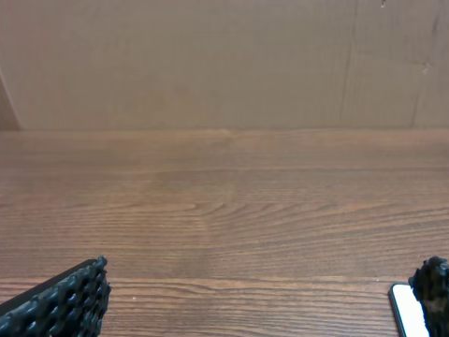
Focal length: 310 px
Lining up the fingers on the phone means moving them 0.136 meters to the right and 0.154 meters down.
Only counting the approach direction, the phone is forward of the fingertip plane by 0.114 meters.
